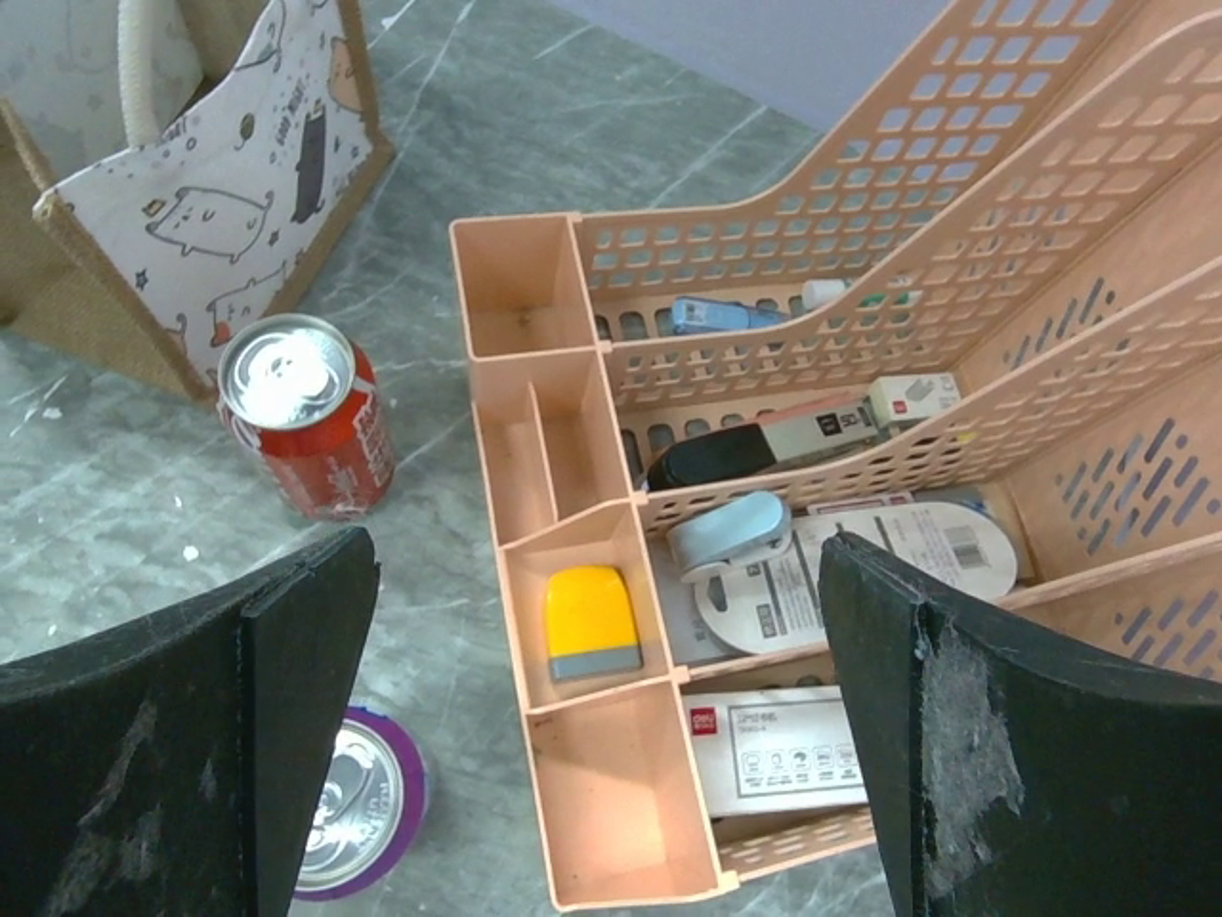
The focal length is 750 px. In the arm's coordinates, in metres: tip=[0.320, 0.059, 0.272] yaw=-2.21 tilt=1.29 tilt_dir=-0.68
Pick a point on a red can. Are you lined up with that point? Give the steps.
Red can: pixel (298, 390)
Where the gripper would land if lowered straight down: (541, 676)
Error right in the image: about -0.109 m
Error up in the image: about 0.101 m
Image right, in the arm's axes = (cos(yaw), sin(yaw)) = (cos(-2.21), sin(-2.21)) = (-0.597, -0.803)
Image up, in the arm's axes = (-sin(yaw), cos(yaw)) = (0.803, -0.597)
Move = error right * image right + error up * image up = -0.109 * (-0.597, -0.803) + 0.101 * (0.803, -0.597) = (0.146, 0.027) m
New position = tip + move = (0.320, 0.059) + (0.146, 0.027) = (0.466, 0.086) m
Length of the move = sqrt(0.146^2 + 0.027^2) = 0.148 m
Lined up (within 0.02 m)? 0.148 >= 0.02, so no
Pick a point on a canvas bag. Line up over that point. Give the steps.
Canvas bag: pixel (197, 230)
Where the gripper would land if lowered straight down: (541, 676)
Error right in the image: about -0.173 m
Error up in the image: about 0.187 m
Image right, in the arm's axes = (cos(yaw), sin(yaw)) = (cos(-2.21), sin(-2.21)) = (-0.597, -0.803)
Image up, in the arm's axes = (-sin(yaw), cos(yaw)) = (0.803, -0.597)
Move = error right * image right + error up * image up = -0.173 * (-0.597, -0.803) + 0.187 * (0.803, -0.597) = (0.253, 0.027) m
New position = tip + move = (0.320, 0.059) + (0.253, 0.027) = (0.573, 0.086) m
Length of the move = sqrt(0.253^2 + 0.027^2) = 0.254 m
Lined up before moving (within 0.02 m)? 0.254 >= 0.02, so no
